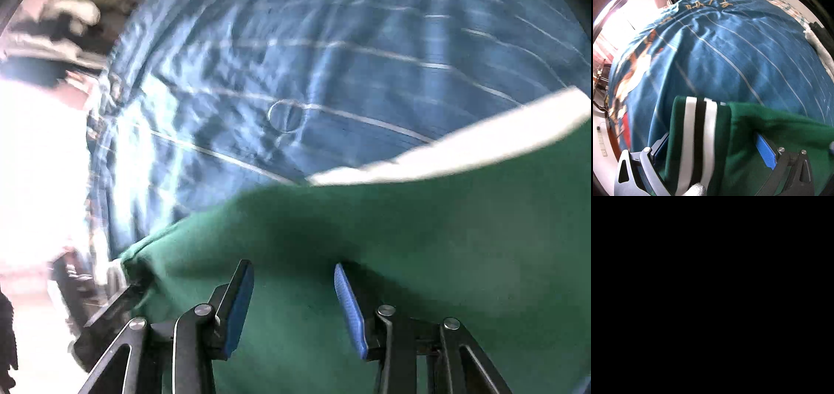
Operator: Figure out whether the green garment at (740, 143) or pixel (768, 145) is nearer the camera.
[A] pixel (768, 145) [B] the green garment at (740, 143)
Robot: [A]
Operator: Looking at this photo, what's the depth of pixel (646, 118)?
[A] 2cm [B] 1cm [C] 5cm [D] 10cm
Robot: [D]
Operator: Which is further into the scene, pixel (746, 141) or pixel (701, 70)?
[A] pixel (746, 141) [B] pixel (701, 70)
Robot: [B]
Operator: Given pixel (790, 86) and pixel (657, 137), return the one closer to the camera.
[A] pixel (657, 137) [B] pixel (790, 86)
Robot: [A]
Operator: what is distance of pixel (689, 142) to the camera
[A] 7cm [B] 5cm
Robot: [A]
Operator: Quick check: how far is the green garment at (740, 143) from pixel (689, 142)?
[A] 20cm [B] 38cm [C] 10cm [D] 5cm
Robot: [D]
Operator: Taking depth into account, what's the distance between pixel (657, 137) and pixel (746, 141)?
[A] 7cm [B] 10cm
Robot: [B]
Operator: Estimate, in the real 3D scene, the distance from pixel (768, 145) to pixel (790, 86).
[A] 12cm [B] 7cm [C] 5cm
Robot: [A]
